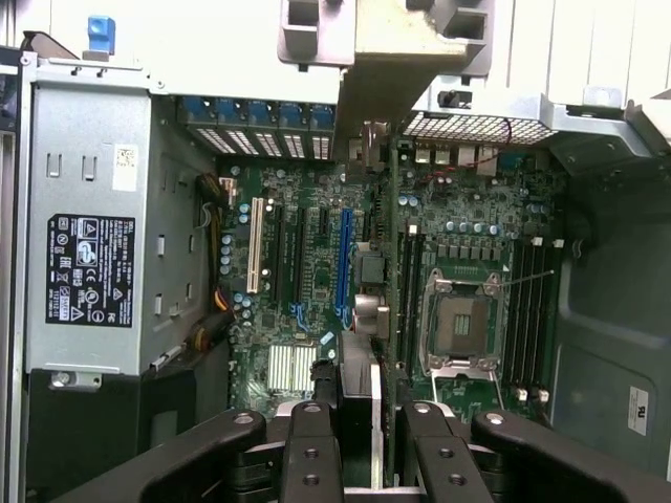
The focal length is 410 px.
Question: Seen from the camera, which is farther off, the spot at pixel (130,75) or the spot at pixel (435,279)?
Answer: spot at pixel (435,279)

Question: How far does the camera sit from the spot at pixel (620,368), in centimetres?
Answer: 30.6

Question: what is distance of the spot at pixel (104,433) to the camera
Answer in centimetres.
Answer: 24.0

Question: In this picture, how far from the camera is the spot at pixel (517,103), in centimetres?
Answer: 23.5

